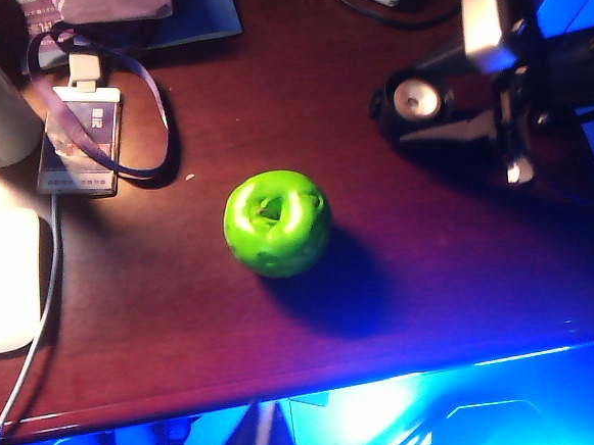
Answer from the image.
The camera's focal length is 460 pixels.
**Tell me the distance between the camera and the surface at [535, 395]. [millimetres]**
1021

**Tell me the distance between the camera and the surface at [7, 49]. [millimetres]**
435

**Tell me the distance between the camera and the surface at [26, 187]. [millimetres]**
397

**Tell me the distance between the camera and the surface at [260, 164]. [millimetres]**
417

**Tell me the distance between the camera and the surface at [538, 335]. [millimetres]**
373

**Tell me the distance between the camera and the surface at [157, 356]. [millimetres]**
353

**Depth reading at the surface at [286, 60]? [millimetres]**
461

